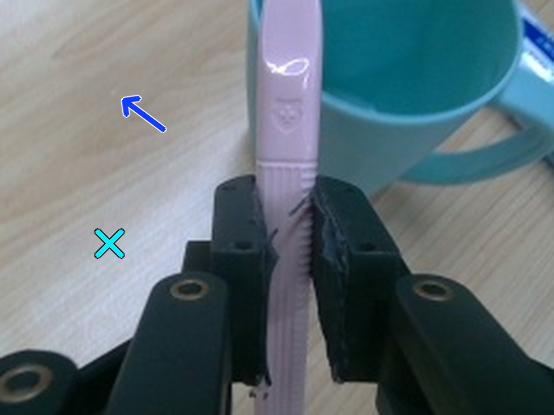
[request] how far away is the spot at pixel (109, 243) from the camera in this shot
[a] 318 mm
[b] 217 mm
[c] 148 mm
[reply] [b]
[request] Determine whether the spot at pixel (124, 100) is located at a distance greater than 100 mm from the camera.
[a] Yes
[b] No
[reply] [a]
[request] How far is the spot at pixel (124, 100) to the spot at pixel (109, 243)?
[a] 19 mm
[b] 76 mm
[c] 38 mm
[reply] [b]
